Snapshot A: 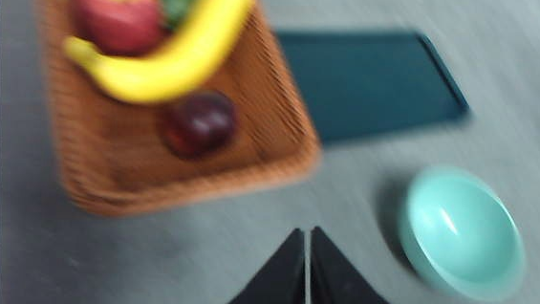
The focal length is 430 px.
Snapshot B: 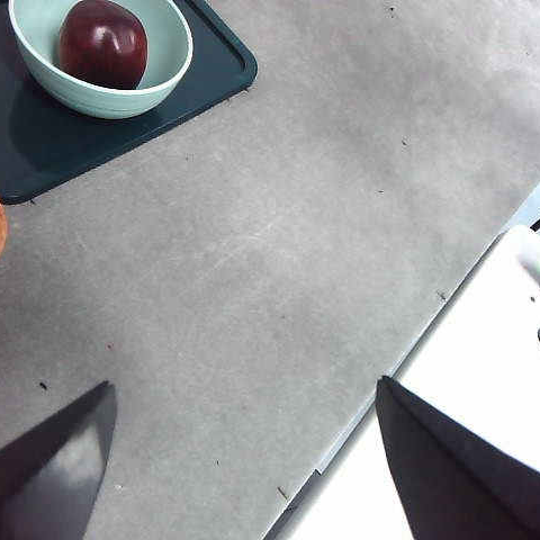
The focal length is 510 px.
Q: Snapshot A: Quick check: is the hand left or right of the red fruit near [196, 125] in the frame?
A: Right.
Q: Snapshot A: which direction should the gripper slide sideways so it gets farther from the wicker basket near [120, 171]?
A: Right.
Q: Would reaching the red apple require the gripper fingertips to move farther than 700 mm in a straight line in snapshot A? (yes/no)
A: No.
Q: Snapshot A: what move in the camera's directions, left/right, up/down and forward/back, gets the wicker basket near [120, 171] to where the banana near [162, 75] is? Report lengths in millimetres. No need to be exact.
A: Right by 32 mm, up by 81 mm, forward by 10 mm.
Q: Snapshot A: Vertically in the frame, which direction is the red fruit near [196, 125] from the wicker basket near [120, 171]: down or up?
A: Up.
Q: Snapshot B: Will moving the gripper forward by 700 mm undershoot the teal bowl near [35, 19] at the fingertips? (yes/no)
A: No.
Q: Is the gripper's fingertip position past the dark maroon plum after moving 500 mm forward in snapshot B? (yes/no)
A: Yes.
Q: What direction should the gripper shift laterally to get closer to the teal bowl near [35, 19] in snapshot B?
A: Left.
